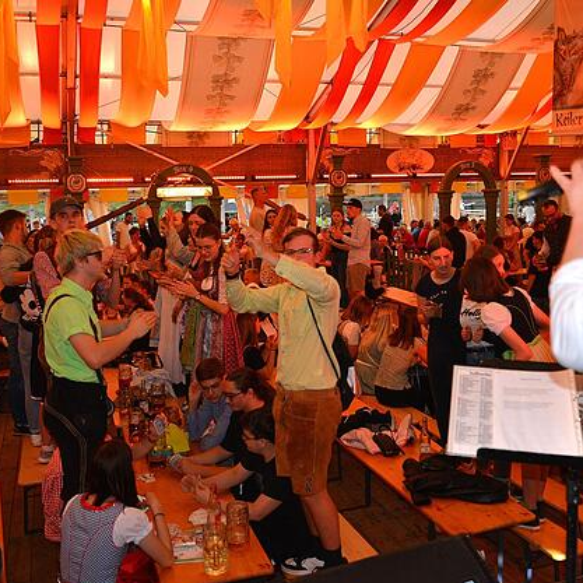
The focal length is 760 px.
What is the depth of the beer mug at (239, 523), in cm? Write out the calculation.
Opposite edges: (235, 500), (238, 545)
True size ≈ 18.0 cm
Apparent size = sqrt((238 - 235)^2 + (545 - 500)^2) = 45 px
Distance from the camera = focal length * true size / apparent size = 760 * 18.0 / 45 = 304.0 cm
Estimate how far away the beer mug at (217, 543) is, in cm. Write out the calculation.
Opposite edges: (215, 509), (215, 576)
True size ≈ 24.8 cm
Apparent size = 576 - 509 = 67 px
Distance from the camera = focal length * true size / apparent size = 760 * 24.8 / 67 = 281.3 cm
